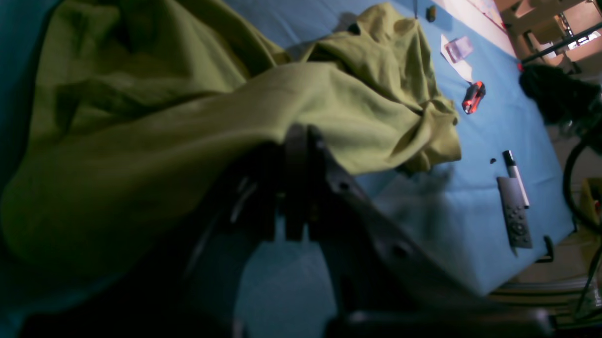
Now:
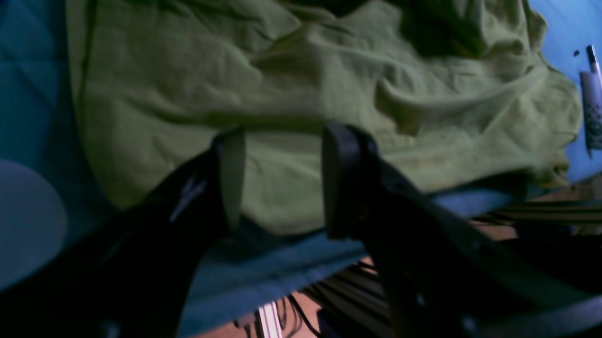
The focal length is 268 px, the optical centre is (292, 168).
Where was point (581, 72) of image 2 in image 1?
[498, 177]
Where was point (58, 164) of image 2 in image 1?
out of view
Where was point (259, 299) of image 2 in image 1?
out of view
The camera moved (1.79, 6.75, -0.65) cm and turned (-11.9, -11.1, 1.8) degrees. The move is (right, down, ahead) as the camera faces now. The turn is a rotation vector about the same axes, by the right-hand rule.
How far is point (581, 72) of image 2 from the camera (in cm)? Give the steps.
Match in image 1: (498, 177)
Lens distortion: too large to triangulate
Depth by eye ≈ 46.7 cm
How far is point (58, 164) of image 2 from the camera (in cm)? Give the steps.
Match in image 1: out of view, so can't triangulate
Depth by eye ≈ 17.7 cm
